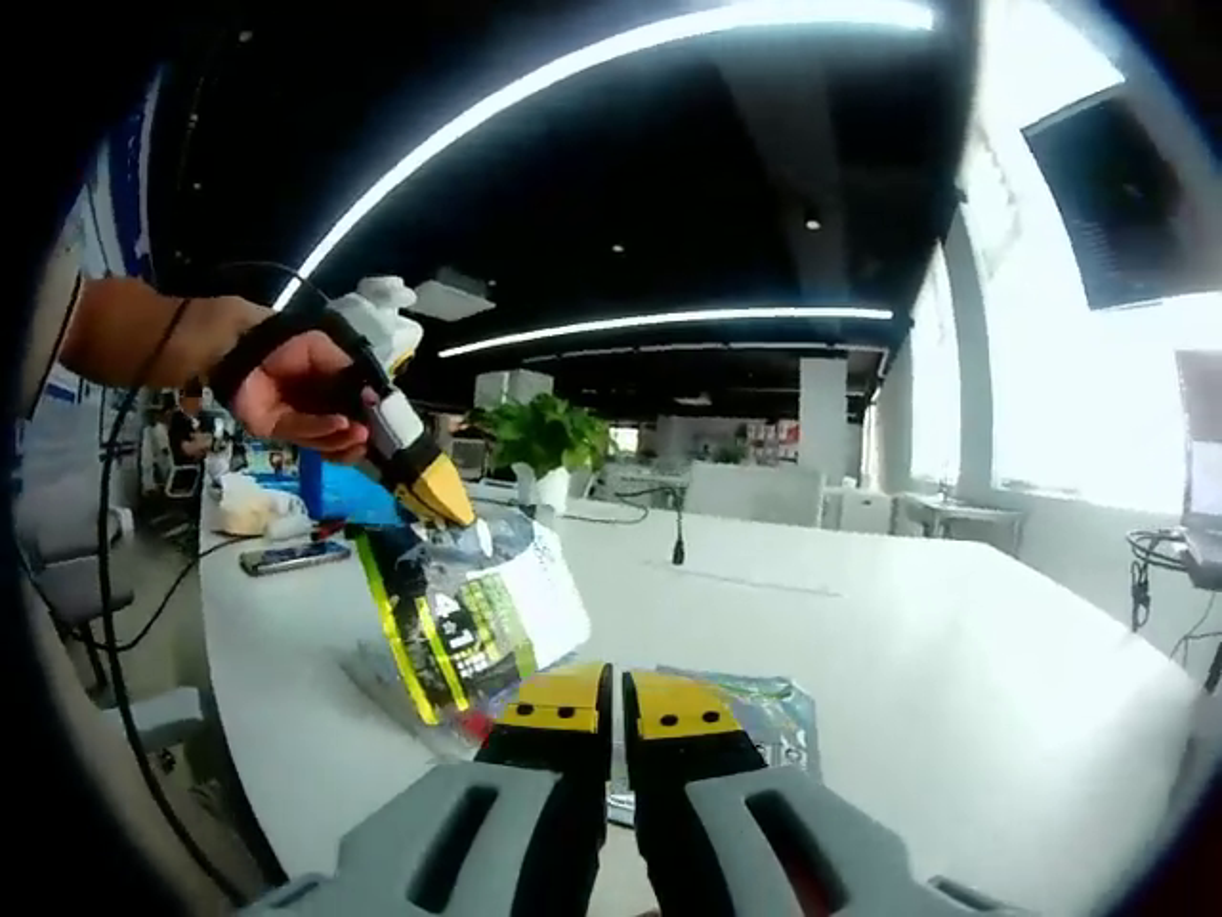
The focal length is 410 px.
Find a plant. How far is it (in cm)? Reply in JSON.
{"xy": [545, 434], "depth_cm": 98.6}
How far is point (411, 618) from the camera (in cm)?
18.5
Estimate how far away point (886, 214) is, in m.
2.044
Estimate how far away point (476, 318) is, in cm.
438.9
